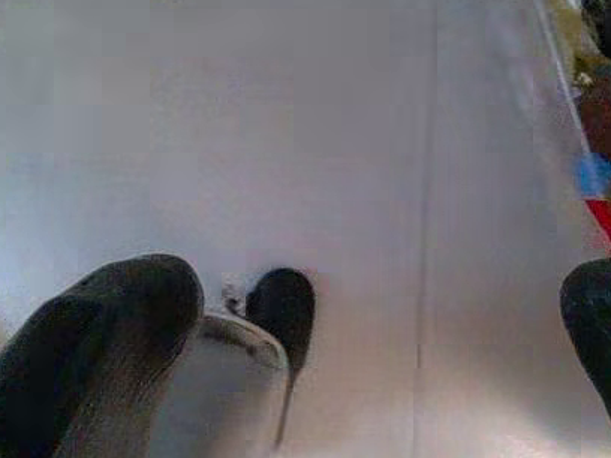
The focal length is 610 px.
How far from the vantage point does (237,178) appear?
66.2cm

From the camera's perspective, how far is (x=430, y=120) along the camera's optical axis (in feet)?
2.12

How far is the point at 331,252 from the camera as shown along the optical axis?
65.4cm

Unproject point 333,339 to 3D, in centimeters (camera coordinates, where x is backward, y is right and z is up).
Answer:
(-65.1, 3.0, -11.8)

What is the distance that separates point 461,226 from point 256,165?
0.757ft

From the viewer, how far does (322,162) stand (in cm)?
65.5

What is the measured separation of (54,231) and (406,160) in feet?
1.26

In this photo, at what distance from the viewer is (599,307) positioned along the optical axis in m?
0.09

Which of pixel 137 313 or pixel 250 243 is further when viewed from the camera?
pixel 250 243

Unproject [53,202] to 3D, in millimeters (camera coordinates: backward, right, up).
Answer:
(-667, -270, 28)

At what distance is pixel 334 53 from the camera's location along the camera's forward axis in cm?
65.5

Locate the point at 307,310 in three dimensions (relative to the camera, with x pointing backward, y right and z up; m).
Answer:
(-0.641, 0.003, -0.086)

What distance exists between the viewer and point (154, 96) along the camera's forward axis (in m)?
0.67

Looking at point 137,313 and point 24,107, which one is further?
point 24,107

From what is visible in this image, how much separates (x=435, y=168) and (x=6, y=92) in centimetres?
47.3

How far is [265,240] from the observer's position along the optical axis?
2.163ft

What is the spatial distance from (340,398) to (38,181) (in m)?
0.40

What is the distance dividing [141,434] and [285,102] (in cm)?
59.7

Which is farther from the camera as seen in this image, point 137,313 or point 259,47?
point 259,47

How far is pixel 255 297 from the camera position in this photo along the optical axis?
646 millimetres

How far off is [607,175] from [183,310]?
42.0 cm
